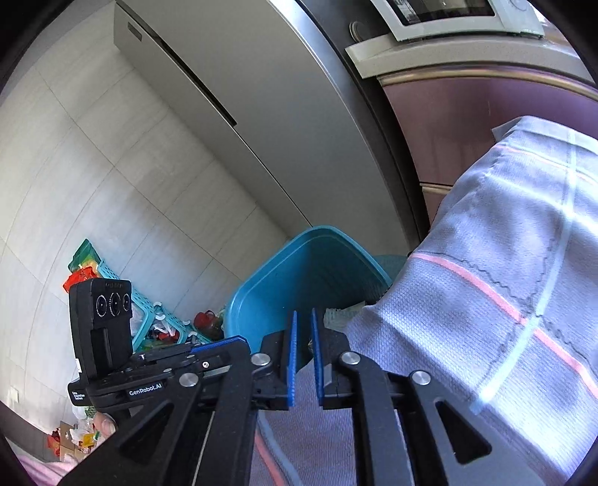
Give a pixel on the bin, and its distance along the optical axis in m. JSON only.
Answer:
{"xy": [262, 284], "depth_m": 0.333}

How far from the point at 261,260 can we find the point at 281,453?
1441 millimetres

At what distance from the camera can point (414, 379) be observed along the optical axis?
0.211 ft

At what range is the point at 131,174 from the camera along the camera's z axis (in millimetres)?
892

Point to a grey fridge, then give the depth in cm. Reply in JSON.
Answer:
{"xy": [243, 94], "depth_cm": 54.6}

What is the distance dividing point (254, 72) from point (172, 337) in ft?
3.884

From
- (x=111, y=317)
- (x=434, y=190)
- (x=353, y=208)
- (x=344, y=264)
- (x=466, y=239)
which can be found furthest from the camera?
(x=353, y=208)

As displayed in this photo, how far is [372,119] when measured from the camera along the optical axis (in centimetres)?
46.2

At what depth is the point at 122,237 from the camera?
950 millimetres

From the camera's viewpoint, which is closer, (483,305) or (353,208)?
(483,305)

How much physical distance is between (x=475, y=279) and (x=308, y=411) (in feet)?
0.400

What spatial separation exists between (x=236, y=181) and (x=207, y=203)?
21.6 cm

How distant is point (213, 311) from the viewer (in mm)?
1401

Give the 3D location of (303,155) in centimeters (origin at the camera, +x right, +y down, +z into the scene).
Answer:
(0.8, -32.6, 67.4)

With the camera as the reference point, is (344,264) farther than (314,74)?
No

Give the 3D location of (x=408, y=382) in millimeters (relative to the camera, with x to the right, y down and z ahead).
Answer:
(37, 43, 65)

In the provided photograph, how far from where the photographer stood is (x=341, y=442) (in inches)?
3.58

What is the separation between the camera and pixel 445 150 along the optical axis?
1.389ft

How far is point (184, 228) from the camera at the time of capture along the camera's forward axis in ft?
3.798
